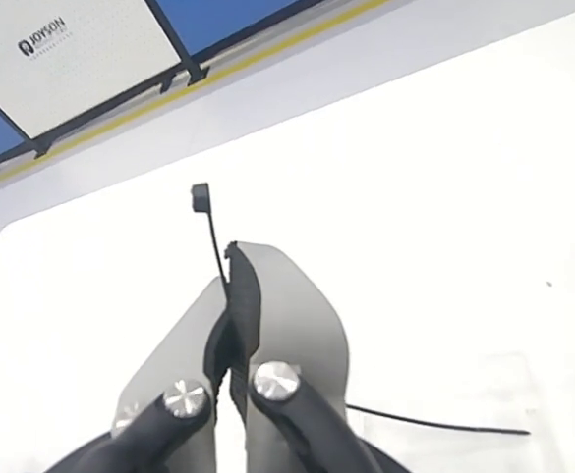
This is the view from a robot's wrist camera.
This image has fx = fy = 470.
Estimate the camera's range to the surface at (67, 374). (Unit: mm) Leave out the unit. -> 414
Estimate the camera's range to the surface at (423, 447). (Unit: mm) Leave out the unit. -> 239
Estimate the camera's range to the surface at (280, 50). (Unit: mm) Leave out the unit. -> 2299
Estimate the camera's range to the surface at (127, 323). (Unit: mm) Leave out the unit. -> 427
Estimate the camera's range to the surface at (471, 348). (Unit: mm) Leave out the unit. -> 270
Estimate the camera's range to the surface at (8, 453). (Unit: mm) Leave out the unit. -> 373
